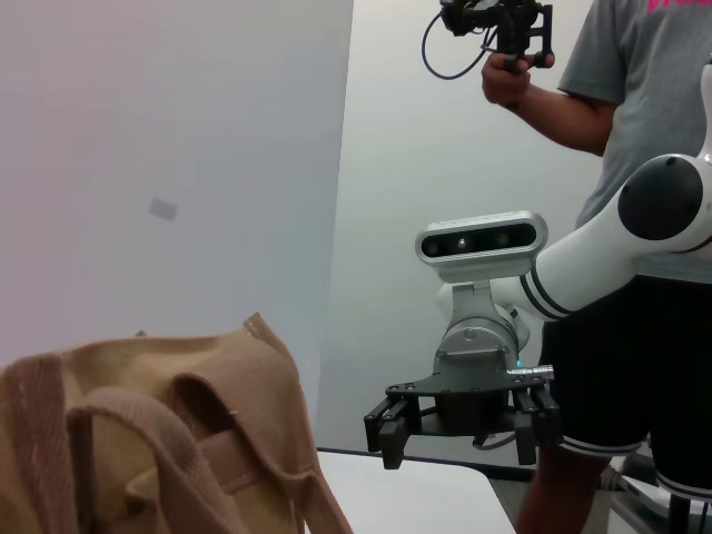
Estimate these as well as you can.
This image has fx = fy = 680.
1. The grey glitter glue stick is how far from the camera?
Not in this picture.
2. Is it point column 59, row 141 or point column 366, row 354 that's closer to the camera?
Point column 59, row 141.
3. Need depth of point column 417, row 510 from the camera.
Approximately 74.1 centimeters.
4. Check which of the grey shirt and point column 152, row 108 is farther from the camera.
The grey shirt.
